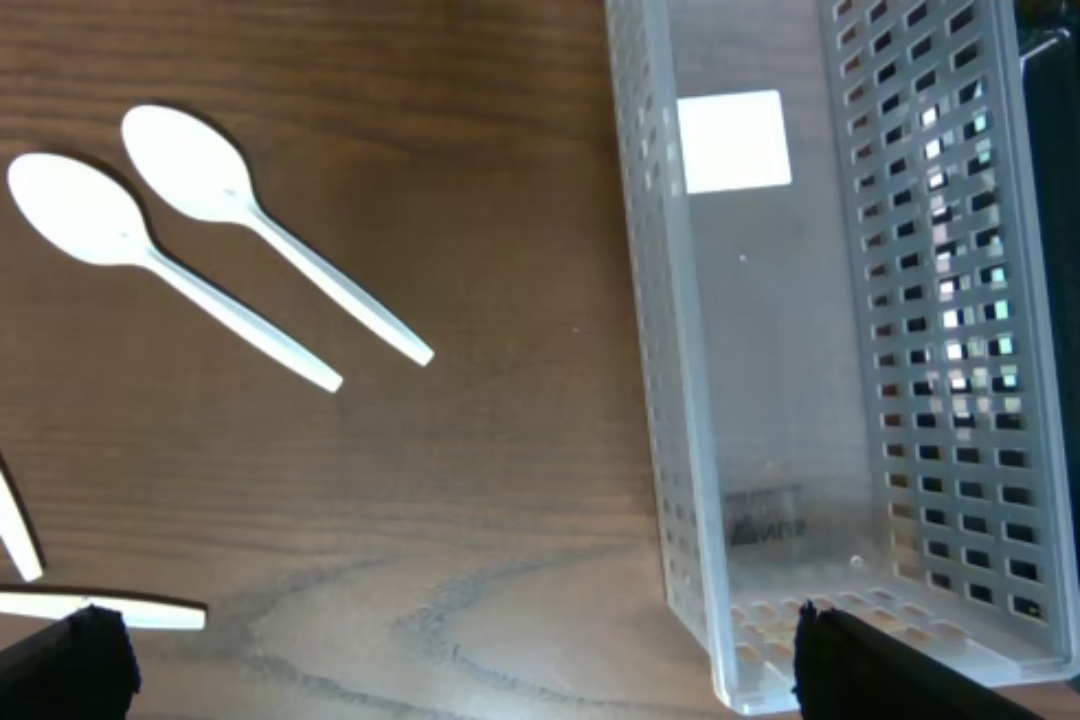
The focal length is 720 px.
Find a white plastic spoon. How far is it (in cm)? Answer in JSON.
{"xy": [77, 205], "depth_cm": 31.6}
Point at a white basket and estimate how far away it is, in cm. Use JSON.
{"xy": [857, 448], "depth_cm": 33.0}
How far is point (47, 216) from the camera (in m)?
0.316
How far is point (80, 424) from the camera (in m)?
0.317
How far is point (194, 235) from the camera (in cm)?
32.1
